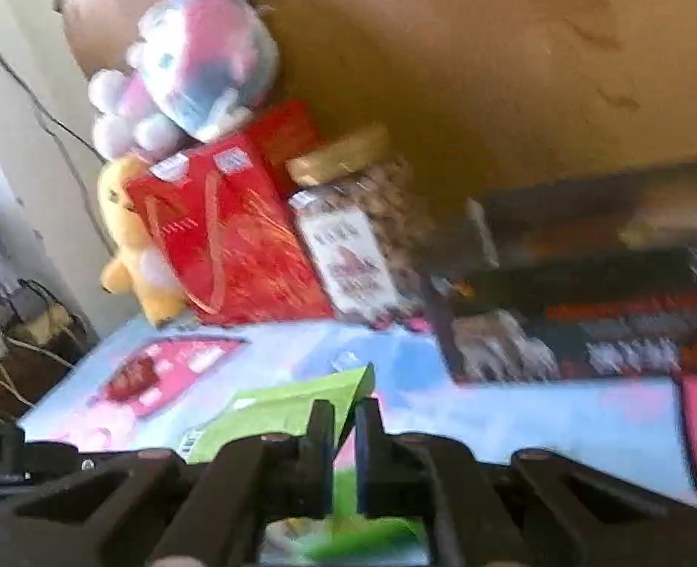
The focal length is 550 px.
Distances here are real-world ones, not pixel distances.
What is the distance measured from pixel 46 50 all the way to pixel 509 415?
828 millimetres

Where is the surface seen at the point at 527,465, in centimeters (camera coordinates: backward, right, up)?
(-8.1, 2.8, -2.9)

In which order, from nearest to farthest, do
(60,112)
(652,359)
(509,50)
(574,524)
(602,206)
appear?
(574,524) → (652,359) → (602,206) → (509,50) → (60,112)

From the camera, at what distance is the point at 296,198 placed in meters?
0.451

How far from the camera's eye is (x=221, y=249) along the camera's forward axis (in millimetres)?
530

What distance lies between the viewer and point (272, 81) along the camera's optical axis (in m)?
0.514

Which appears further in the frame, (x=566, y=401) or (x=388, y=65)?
(x=388, y=65)

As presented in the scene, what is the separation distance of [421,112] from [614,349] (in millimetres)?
305

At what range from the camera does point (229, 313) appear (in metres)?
0.582

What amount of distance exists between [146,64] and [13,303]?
508mm

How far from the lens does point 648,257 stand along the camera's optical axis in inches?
9.28

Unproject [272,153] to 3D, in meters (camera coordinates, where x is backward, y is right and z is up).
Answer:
(-0.462, -0.064, 0.110)

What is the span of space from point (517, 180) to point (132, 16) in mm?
493

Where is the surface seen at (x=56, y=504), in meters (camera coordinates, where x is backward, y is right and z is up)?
(-0.067, -0.041, -0.031)

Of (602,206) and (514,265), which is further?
(602,206)

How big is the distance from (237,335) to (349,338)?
15.4 centimetres

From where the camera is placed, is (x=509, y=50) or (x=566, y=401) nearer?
(x=566, y=401)

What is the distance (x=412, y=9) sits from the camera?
43.7cm

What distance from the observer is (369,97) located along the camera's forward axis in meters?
0.510

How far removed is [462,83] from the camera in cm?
45.6

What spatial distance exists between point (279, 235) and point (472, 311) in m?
0.226

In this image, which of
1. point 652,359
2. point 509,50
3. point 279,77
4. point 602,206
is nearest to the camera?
point 652,359

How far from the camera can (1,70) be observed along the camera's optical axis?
0.709 m
